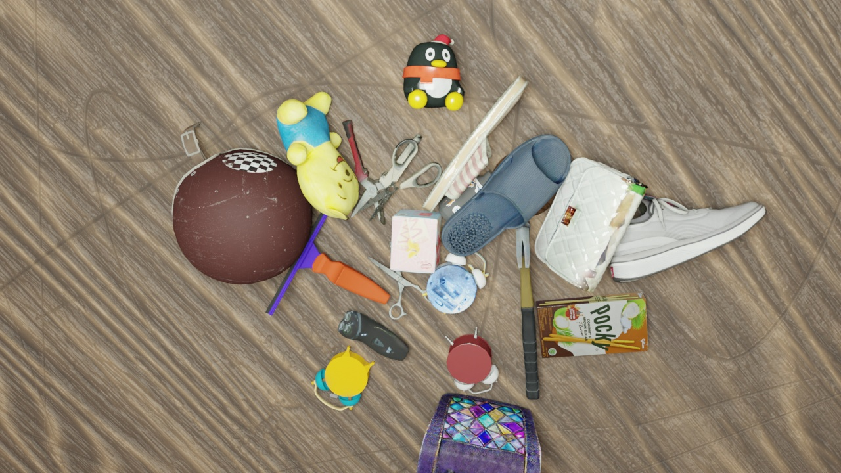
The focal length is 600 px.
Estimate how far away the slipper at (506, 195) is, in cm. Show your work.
Edge pixels: (559, 138), (453, 254)
Real span across the line of sight ≈ 25.5 cm
Apparent span = √((559 − 453)² + (254 − 138)²) = 157 px
Depth = focal length × real span ÷ apparent span = 600 × 25.5 ÷ 157 = 97.5 cm
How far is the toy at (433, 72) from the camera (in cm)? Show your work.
Edge pixels: (439, 34), (438, 107)
Real span across the line of sight ≈ 11.7 cm
Apparent span = √((439 − 438)² + (107 − 34)²) = 73 px
Depth = focal length × real span ÷ apparent span = 600 × 11.7 ÷ 73 = 96.2 cm
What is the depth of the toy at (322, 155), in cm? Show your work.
Edge pixels: (300, 100), (338, 219)
Real span across the line of sight ≈ 20.7 cm
Apparent span = √((338 − 300)² + (219 − 100)²) = 125 px
Depth = focal length × real span ÷ apparent span = 600 × 20.7 ÷ 125 = 99.4 cm
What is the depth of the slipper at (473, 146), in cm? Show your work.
Edge pixels: (524, 79), (423, 209)
Real span across the line of sight ≈ 26.9 cm
Apparent span = √((524 − 423)² + (209 − 79)²) = 165 px
Depth = focal length × real span ÷ apparent span = 600 × 26.9 ÷ 165 = 97.8 cm
